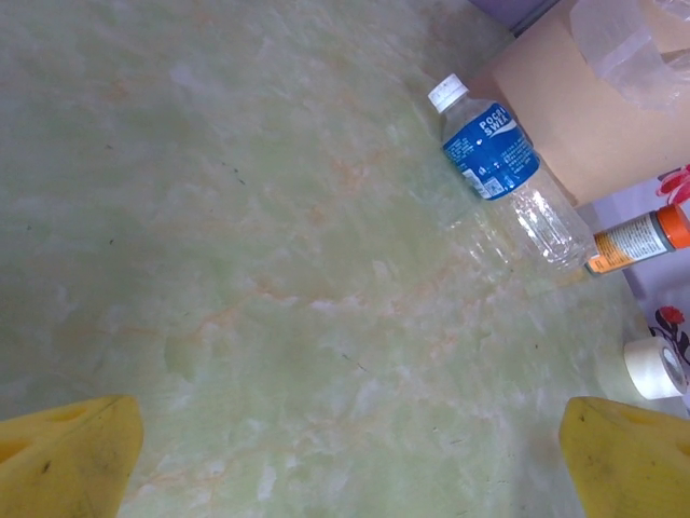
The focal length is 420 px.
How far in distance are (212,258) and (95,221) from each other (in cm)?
5.2

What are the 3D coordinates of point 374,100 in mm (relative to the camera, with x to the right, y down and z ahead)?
(25, -133, 356)

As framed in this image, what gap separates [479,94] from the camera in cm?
44.4

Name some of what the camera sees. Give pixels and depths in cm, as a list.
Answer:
- white tape roll (657, 368): 46.4 cm
- vial (636, 241): 48.3 cm

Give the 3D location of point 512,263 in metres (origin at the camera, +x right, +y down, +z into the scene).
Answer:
(0.160, 0.005, 0.403)

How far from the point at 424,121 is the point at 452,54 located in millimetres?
174

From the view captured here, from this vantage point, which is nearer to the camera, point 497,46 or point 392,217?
point 392,217

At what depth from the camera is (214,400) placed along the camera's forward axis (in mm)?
180

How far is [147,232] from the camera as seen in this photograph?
18.9cm

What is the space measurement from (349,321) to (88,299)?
132 millimetres

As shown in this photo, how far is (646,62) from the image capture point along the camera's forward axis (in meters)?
0.312

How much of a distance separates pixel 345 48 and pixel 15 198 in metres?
0.282

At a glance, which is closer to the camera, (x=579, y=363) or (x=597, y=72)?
(x=597, y=72)

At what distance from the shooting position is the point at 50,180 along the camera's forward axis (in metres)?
0.171

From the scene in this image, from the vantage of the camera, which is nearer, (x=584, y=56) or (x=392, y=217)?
(x=392, y=217)

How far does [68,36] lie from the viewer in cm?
20.0

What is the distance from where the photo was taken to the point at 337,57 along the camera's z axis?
346mm

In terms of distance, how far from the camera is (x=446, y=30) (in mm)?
532
